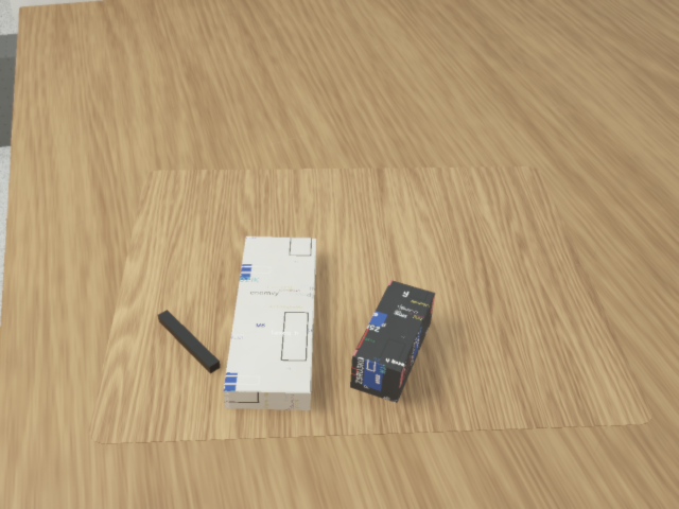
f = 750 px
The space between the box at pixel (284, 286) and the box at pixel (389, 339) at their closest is 3.0 centimeters.
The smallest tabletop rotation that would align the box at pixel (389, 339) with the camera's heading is 20 degrees.
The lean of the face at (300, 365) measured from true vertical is 90 degrees.
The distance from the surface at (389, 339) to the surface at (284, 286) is 11.0 centimeters.
